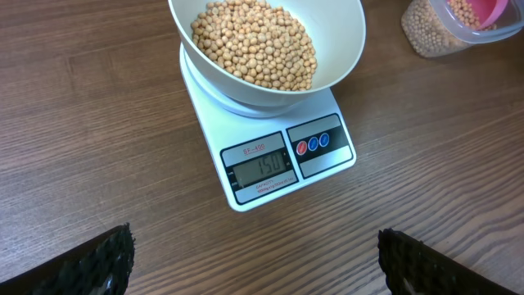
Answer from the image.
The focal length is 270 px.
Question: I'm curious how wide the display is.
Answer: 2.0 cm

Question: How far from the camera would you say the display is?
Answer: 26.3 cm.

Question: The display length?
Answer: close to 5.0 cm

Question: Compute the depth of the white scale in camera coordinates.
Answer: I'd say 27.1 cm.

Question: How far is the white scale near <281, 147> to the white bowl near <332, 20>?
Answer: 13.6 cm or so.

